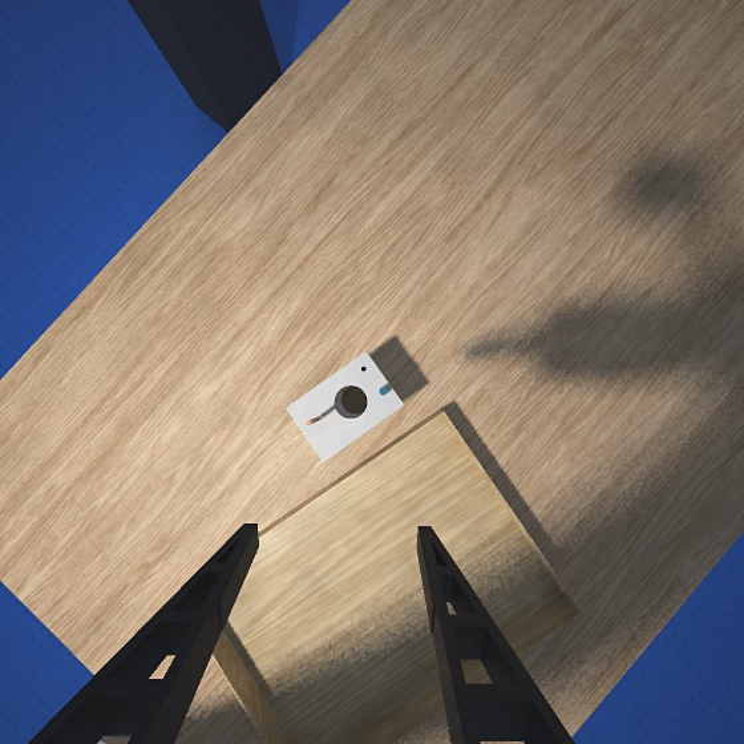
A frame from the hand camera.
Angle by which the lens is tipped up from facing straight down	3°
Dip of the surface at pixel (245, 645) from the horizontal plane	0°
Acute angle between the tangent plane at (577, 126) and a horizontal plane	0°
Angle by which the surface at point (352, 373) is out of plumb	90°
